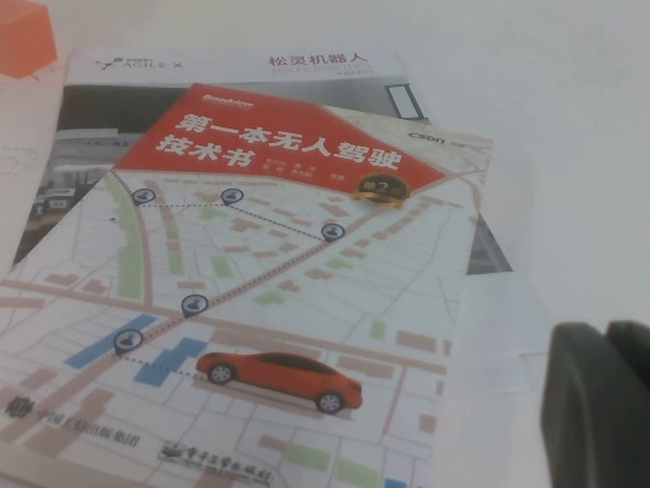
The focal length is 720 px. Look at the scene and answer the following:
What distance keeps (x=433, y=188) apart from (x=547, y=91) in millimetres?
150

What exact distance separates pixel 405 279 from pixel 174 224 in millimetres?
108

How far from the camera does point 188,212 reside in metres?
0.34

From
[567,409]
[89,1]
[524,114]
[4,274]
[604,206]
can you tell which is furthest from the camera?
[89,1]

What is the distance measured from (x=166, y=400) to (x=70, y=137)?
0.20 metres

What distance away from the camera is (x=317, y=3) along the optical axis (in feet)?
1.87

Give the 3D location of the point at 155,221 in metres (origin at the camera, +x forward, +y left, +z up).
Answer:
(0.332, 0.078, 0.010)

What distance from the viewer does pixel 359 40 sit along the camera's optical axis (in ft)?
1.71

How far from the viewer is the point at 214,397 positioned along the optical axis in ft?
0.86

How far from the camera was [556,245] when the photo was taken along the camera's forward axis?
1.145 ft

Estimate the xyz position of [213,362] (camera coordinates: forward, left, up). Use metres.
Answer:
(0.273, 0.042, -0.045)

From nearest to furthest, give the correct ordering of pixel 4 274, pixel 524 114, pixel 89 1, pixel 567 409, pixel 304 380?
1. pixel 567 409
2. pixel 304 380
3. pixel 4 274
4. pixel 524 114
5. pixel 89 1

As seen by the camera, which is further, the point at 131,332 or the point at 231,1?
the point at 231,1

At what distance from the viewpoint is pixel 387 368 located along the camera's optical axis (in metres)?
0.28

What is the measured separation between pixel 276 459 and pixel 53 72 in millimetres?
327

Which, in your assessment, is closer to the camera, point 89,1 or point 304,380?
point 304,380

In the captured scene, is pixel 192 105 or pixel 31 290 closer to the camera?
pixel 31 290

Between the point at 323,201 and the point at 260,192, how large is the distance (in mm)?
31

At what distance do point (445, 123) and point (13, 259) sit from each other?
0.25 m

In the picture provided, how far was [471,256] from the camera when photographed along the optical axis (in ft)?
1.11

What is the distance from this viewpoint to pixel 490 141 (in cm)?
41.6

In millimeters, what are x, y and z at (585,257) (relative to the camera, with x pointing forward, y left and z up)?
(344, -122, -6)

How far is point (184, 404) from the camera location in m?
0.26
